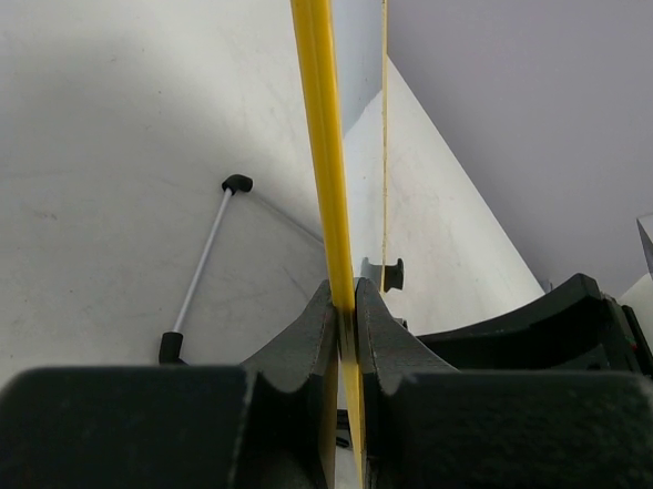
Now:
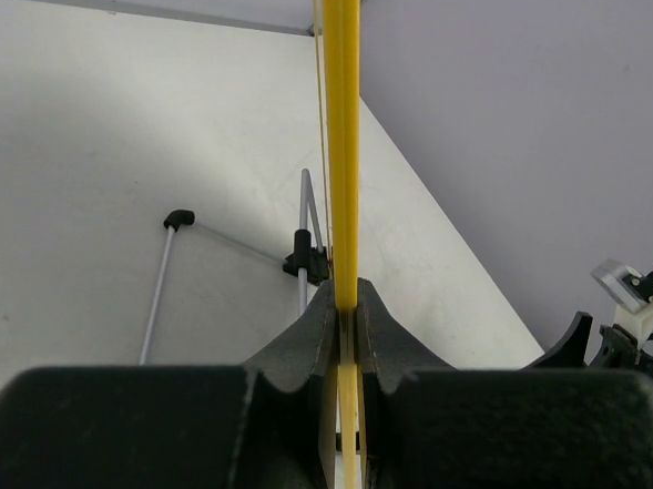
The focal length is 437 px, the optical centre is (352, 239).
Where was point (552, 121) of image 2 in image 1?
[563, 49]
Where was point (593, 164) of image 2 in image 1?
[601, 96]
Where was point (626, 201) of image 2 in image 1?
[631, 134]
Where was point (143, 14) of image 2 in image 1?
out of view
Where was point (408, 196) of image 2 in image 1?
[414, 126]
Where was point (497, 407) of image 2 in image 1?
on the gripper
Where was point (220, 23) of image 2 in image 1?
out of view
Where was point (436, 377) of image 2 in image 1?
on the gripper
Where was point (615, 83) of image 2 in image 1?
[632, 9]
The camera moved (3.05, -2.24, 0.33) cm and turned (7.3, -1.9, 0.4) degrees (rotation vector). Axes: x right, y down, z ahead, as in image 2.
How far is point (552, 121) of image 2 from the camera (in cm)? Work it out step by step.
Same point in image 1: (563, 49)
Lens distortion: small
With the camera's turn undone = (563, 49) rotated by (-7.3, 1.9, -0.4) degrees = (570, 108)
Parallax in x = 570 − 552 = 18 px
Pixels from centre = 570 − 352 = 218 px
Depth = (focal length × move right − pixels from centre × move ahead) / parallax = (437 × 3.05 − 218 × 0.33) / 18 = (1332.85 − 71.94) / 18 = 1260.91 / 18 = 70.1 cm
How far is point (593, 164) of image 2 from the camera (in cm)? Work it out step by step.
Same point in image 1: (601, 96)
Lens distortion: small
With the camera's turn undone = (601, 96) rotated by (-7.3, 1.9, -0.4) degrees = (611, 152)
Parallax in x = 611 − 593 = 18 px
Pixels from centre = 611 − 352 = 259 px
Depth = (focal length × move right − pixels from centre × move ahead) / parallax = (437 × 3.05 − 259 × 0.33) / 18 = (1332.85 − 85.47) / 18 = 1247.38 / 18 = 69.3 cm
